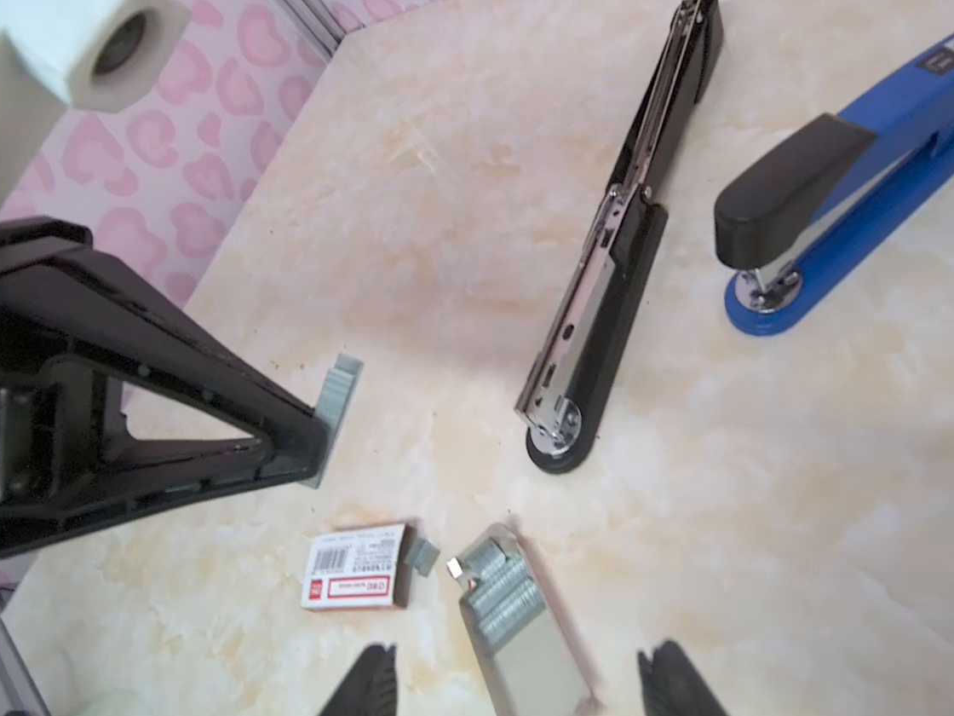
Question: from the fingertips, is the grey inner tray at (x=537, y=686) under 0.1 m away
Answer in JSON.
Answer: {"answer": false}

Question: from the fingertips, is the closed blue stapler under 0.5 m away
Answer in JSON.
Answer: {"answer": true}

